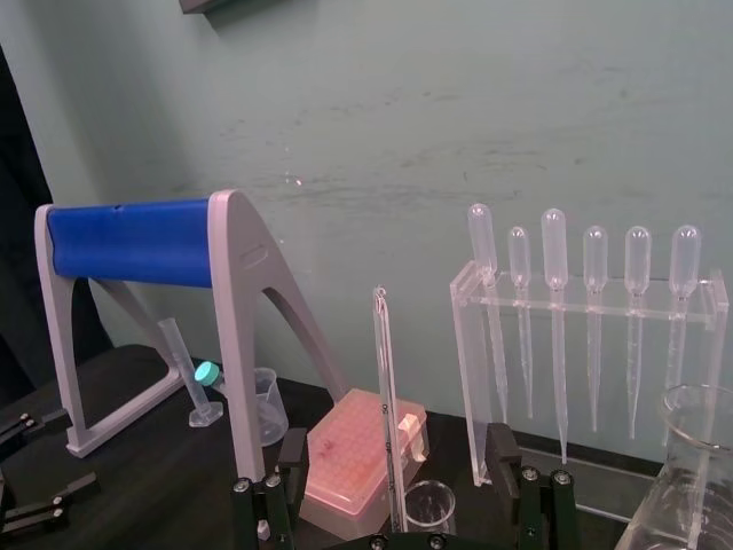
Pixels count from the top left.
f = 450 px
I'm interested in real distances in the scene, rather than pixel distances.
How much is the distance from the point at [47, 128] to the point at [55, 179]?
Approximately 14.8 cm.
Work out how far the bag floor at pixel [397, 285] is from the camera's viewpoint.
I don't see the bag floor anywhere in the frame.
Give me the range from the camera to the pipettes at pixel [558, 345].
Looks like 31.9 cm.
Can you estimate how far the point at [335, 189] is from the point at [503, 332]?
Estimated: 34.9 cm.
